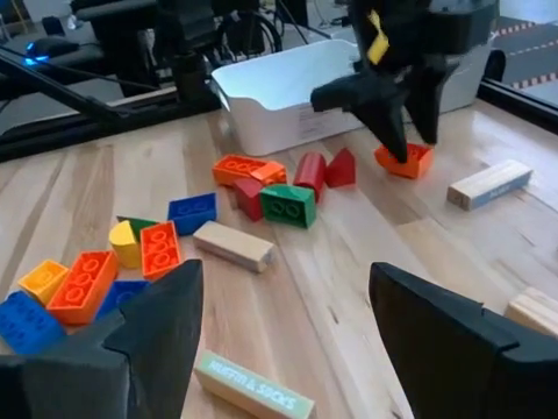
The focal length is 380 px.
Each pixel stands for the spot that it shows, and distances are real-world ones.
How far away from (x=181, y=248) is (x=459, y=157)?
0.303 m

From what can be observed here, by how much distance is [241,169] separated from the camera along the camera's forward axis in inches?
15.98

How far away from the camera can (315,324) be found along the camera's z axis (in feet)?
0.879

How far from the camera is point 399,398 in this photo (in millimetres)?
221

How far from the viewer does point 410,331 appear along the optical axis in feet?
0.280

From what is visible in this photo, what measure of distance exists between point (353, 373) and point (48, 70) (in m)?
0.869

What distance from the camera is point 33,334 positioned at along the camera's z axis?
26.5 cm

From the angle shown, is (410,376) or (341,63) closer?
(410,376)

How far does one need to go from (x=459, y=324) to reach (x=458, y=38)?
0.974 feet

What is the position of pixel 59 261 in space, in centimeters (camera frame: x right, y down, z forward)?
(-21.7, 5.1, 35.8)

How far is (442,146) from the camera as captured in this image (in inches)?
17.20

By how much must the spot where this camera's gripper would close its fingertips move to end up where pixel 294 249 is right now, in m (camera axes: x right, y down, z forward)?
(0.010, 0.016, 0.222)

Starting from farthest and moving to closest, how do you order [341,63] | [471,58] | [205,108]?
1. [205,108]
2. [341,63]
3. [471,58]

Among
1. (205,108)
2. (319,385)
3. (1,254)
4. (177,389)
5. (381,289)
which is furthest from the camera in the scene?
(205,108)

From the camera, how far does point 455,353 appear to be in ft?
0.232

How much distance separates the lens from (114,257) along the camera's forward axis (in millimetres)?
325

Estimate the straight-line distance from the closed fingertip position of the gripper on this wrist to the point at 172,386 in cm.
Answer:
4.5

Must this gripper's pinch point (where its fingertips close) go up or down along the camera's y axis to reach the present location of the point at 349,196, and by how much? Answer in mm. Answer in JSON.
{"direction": "up", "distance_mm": 33}

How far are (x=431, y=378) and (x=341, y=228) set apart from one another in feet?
0.884

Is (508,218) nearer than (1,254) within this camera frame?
Yes

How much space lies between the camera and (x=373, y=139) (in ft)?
1.543

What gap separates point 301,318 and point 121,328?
0.728 feet

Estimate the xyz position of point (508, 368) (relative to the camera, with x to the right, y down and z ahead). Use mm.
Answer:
(34, 24, 58)

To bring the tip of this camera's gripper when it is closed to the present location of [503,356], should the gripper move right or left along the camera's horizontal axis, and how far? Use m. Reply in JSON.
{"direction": "right", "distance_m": 0.031}

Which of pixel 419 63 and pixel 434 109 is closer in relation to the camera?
pixel 419 63

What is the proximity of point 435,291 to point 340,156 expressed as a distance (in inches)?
12.89

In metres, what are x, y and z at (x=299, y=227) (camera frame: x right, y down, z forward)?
(0.018, 0.017, 0.354)
